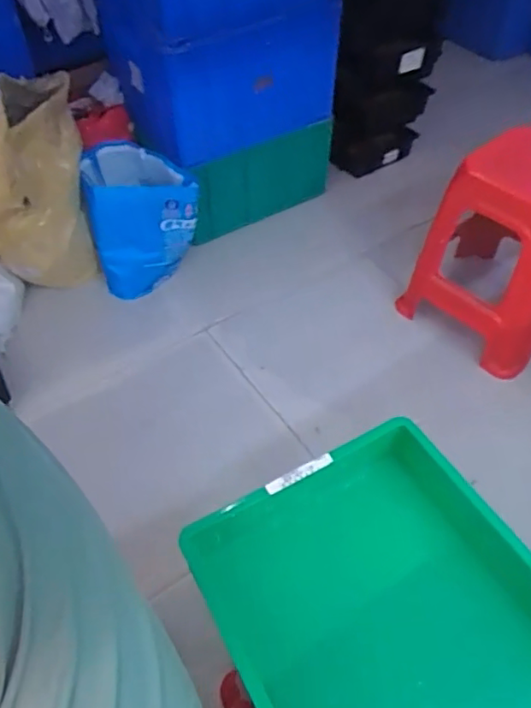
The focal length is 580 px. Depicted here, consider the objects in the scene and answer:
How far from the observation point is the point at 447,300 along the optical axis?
154.5 cm

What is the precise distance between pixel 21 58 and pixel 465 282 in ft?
4.523

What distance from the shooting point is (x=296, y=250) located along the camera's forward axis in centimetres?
181.5

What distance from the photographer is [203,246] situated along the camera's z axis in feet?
5.926

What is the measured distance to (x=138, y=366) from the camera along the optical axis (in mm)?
1537

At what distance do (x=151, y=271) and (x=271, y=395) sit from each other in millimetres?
510

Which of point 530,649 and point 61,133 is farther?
point 61,133

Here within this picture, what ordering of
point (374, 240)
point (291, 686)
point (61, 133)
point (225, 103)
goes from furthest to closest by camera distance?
point (374, 240) > point (225, 103) > point (61, 133) > point (291, 686)

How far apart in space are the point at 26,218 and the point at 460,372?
114.0 cm

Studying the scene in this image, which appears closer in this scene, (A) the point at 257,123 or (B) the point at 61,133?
(B) the point at 61,133

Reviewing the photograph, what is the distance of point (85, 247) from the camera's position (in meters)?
1.600

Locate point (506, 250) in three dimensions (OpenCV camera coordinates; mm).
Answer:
(709, -305, 1730)

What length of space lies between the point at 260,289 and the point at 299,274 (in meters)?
0.136

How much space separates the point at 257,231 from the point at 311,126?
14.30 inches

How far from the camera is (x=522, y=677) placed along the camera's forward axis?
2.204 ft

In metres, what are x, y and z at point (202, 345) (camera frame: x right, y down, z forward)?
(-0.173, -0.024, 1.583)

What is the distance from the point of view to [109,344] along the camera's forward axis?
1.567 m

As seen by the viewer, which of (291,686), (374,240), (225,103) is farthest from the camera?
(374,240)

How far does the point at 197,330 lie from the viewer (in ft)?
5.238

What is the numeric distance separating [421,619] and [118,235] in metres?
1.241

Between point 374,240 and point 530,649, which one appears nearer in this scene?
point 530,649

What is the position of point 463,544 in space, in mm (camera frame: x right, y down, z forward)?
(258, 249, 763)

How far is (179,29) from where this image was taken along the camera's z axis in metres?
1.434
